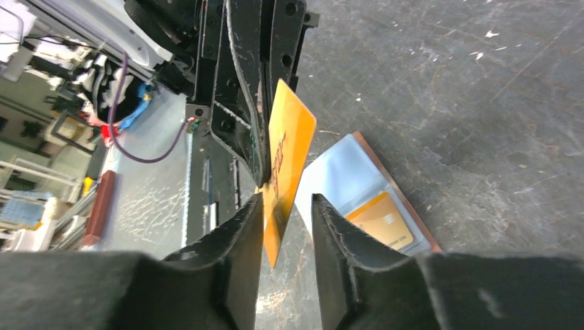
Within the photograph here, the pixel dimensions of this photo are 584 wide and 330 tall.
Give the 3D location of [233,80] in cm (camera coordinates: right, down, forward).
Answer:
(-3.9, -5.8, 20.3)

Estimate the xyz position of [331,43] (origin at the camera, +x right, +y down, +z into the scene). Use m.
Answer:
(0.062, -0.184, 0.445)

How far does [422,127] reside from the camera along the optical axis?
293 millimetres

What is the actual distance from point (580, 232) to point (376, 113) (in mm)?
201

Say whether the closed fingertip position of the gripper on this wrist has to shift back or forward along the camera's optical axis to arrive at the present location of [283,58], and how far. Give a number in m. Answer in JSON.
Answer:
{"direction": "forward", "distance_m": 0.041}

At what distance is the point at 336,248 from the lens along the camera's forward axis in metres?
0.085

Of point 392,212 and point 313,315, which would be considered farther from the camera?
point 313,315

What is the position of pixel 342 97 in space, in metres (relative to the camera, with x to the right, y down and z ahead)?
(0.067, -0.089, 0.383)

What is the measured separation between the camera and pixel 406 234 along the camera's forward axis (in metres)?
0.244

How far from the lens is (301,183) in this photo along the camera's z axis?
0.334m

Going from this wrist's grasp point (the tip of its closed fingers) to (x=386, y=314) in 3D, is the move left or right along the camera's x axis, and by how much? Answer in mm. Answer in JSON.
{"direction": "right", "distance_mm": 18}

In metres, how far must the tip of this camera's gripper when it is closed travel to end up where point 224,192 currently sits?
0.326

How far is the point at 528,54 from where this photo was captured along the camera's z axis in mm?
258

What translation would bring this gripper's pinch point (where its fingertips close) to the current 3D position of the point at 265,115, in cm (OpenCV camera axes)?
(-1.3, -4.6, 2.0)

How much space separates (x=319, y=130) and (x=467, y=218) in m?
0.202

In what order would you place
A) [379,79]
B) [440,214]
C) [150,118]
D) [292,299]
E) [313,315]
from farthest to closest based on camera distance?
[150,118]
[379,79]
[292,299]
[313,315]
[440,214]

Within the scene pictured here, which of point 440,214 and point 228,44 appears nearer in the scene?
point 228,44

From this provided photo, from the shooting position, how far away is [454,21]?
32.2 centimetres

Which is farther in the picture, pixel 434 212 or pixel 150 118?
pixel 150 118

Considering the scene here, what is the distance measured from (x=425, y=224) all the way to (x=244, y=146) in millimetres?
170

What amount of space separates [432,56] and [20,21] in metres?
0.954

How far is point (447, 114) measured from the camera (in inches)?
11.09

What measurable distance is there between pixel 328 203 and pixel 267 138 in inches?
2.27

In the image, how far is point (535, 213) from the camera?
0.687 ft

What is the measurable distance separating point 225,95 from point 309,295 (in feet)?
0.684

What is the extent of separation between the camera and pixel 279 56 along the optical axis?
0.186m

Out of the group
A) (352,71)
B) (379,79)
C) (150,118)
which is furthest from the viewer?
(150,118)
